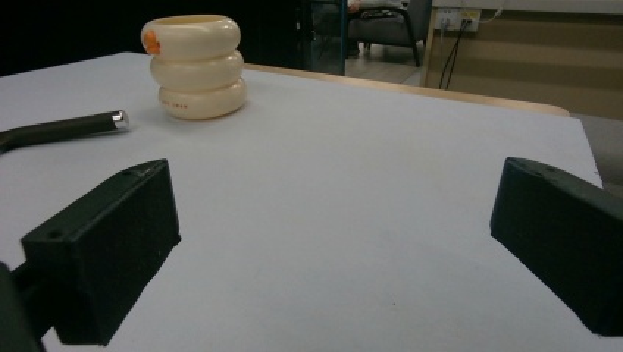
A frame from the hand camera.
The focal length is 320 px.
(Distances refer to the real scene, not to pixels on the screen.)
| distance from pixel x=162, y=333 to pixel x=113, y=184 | 10.5 cm. |
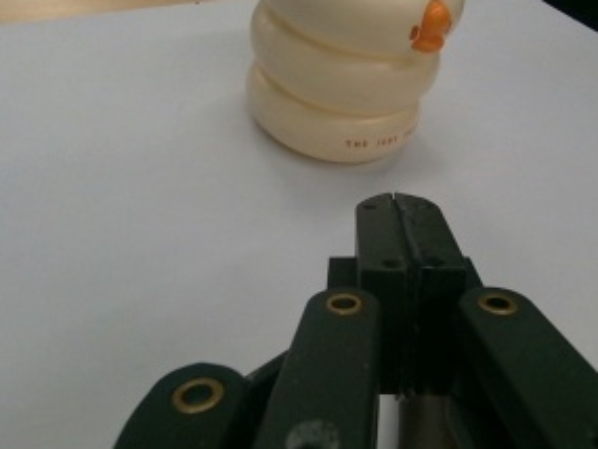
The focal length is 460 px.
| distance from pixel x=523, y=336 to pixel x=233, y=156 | 20.7 cm. |
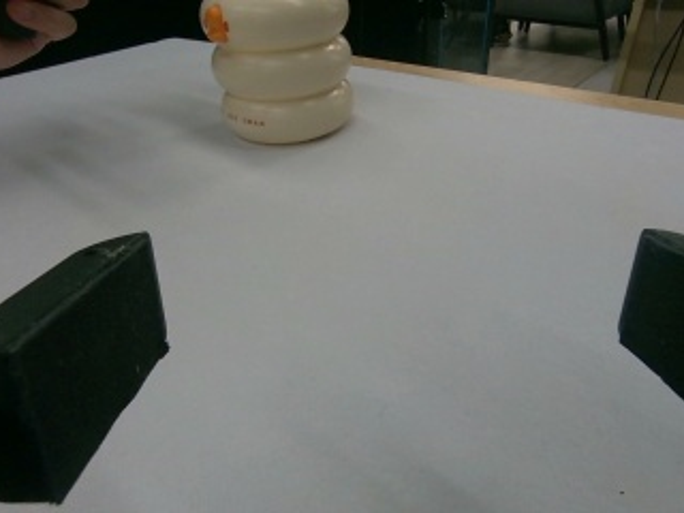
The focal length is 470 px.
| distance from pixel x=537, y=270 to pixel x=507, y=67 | 308.7 cm. |
